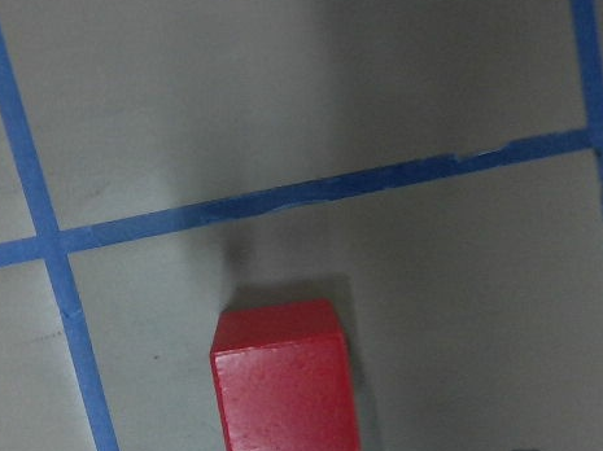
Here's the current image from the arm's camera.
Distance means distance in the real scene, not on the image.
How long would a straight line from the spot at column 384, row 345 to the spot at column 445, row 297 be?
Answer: 2.8 cm
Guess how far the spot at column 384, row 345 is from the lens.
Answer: 22.2 cm
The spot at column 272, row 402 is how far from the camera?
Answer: 19.3 cm
